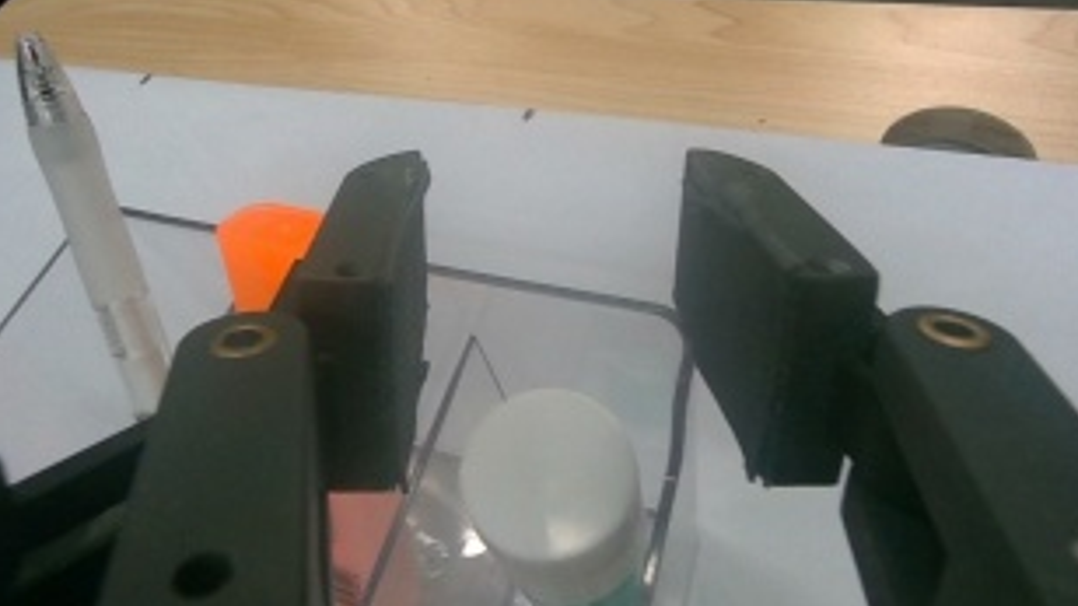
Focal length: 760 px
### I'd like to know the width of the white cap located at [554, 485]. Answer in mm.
24 mm

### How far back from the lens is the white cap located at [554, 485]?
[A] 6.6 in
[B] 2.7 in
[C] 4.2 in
C

